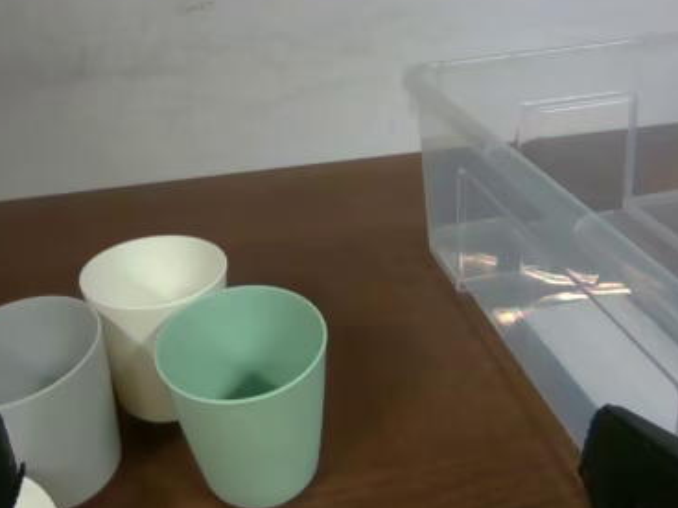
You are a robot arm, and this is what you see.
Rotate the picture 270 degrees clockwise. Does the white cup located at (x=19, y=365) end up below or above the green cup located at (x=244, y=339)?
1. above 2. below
2. below
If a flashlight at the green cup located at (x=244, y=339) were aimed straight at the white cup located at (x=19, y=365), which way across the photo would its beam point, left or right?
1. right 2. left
2. left
